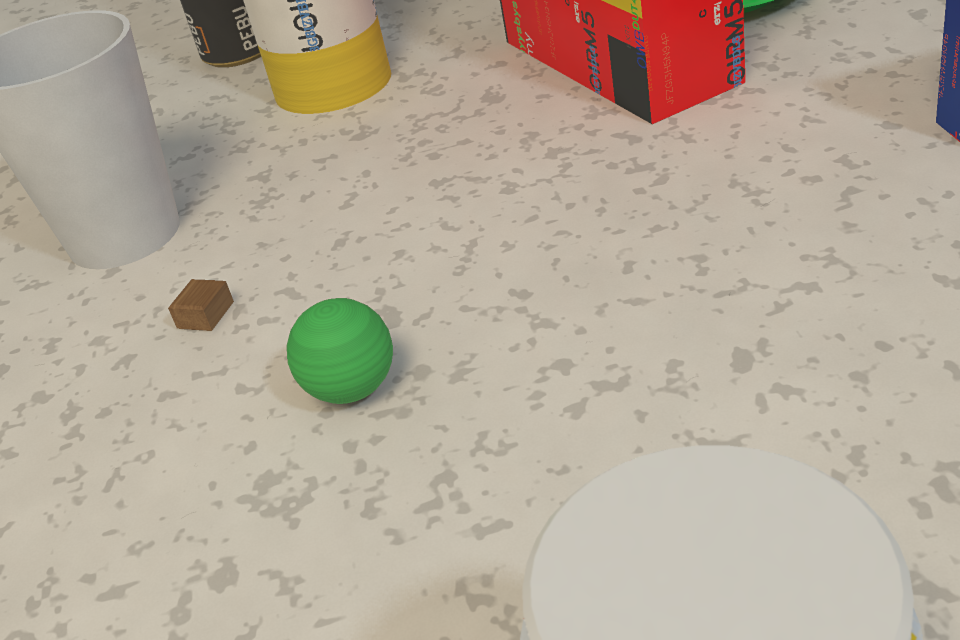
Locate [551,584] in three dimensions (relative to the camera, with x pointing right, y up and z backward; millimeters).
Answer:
(15, -54, -226)

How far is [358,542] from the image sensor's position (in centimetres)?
39.3

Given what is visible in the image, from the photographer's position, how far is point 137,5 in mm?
894

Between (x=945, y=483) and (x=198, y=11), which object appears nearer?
(x=945, y=483)

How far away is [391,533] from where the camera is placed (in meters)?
0.394

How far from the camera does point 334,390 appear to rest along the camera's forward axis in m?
0.433

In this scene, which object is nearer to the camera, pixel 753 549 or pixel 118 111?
pixel 753 549

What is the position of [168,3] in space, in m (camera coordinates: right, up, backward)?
(-0.249, 0.253, -0.884)

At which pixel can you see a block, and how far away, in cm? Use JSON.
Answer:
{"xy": [201, 304], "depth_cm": 50.5}

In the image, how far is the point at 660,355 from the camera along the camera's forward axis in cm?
44.4

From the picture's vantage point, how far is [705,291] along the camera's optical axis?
471 mm

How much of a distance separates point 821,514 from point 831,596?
21 mm

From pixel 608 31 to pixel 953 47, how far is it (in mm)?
172

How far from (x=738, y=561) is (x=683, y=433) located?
186 mm

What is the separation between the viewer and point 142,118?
0.546m

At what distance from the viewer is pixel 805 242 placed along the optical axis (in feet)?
1.596

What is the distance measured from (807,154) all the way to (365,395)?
0.837ft

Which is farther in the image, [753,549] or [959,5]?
[959,5]
